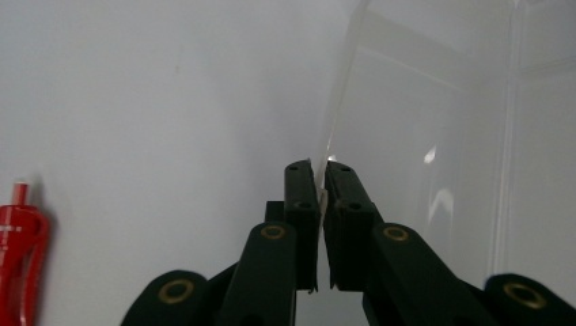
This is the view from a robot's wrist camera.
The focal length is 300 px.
- How much distance separates the camera from the surface at 264,265 in metres? Answer in JSON.
- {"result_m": 0.062}
- How much distance separates the camera from the surface at 186,103 in metres? Answer in JSON.
- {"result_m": 0.148}
- How much distance separates the camera from the surface at 451,82 in metres? Answer in JSON.
- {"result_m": 0.126}
- How much distance separates the camera from the surface at 218,173 in metres? Answer in JSON.
- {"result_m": 0.143}
